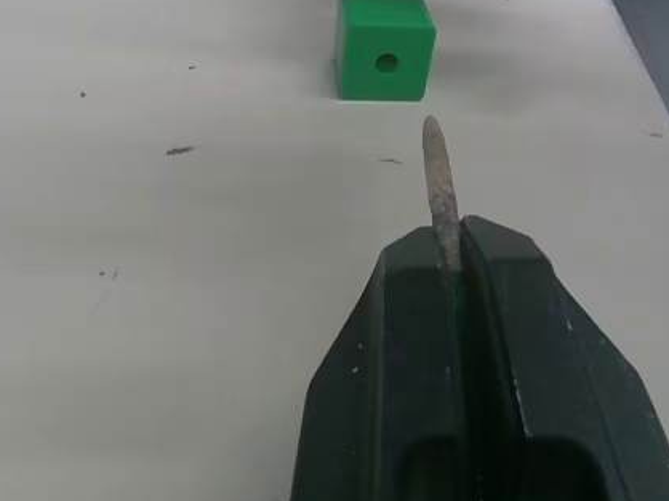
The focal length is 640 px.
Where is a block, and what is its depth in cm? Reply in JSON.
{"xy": [386, 44], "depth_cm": 19.9}
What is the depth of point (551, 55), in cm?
25.2
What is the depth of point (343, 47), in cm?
20.2
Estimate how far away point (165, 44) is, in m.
0.222
